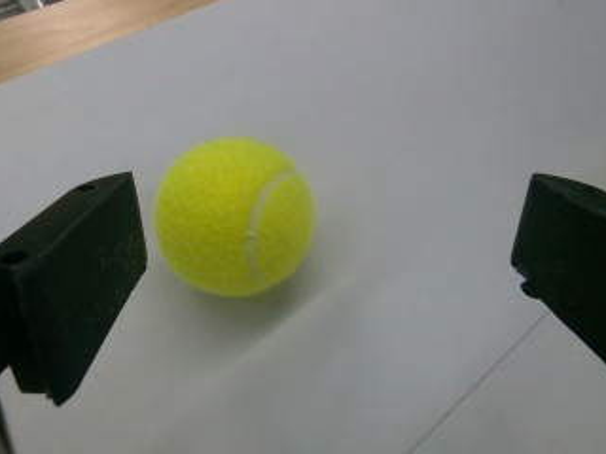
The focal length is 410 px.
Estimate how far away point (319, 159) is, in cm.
23.3
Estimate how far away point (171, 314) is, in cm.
18.2
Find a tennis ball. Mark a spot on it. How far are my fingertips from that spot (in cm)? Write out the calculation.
Where the fingertips would meet: at (320, 209), depth ≈ 10.8 cm
Tennis ball: at (233, 207), depth ≈ 14.4 cm
Forward = object depth - fingertip depth = 14.4 - 10.8 = 3.6 cm
Right of the fingertips ≈ -2.9 cm
Down from the fingertips ≈ -0.2 cm
Straight-line distance = √(forward² + right² + down²) = √(3.6² + (-2.9)² + (-0.2)²) = 4.6 cm
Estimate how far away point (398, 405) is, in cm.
16.9
